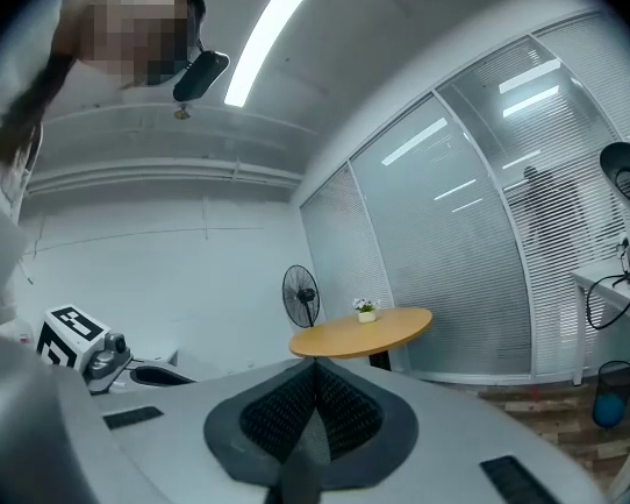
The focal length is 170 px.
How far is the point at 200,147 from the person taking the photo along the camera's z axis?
2114 mm

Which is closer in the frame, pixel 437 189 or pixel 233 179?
pixel 437 189

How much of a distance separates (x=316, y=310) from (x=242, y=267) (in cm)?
110.9

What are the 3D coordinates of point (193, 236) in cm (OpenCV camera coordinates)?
(-152.8, -21.7, 196.4)

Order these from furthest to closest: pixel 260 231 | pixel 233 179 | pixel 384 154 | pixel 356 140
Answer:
pixel 260 231, pixel 233 179, pixel 356 140, pixel 384 154

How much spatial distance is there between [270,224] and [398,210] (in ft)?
5.923

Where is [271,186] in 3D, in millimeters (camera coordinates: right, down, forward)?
(-729, -1105, 2855)

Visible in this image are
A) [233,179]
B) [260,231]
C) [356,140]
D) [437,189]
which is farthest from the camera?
[260,231]

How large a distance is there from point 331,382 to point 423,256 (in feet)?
4.920

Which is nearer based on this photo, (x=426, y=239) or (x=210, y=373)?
(x=426, y=239)

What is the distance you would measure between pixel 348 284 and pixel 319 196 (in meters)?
1.237

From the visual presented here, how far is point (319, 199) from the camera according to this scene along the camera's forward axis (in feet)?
7.711

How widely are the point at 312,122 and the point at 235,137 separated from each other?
1.119 metres

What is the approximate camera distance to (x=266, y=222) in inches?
101.42

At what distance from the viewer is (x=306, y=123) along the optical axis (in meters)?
2.394

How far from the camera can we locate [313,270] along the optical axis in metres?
2.504

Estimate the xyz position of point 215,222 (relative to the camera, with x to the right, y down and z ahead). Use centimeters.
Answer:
(-132.8, -40.9, 217.4)

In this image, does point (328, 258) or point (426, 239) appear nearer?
point (426, 239)

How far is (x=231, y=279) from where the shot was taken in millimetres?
2052

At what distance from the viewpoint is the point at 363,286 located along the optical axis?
1.800 metres

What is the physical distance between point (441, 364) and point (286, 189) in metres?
3.198

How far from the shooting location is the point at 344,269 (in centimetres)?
201.7

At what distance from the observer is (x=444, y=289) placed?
3.797ft
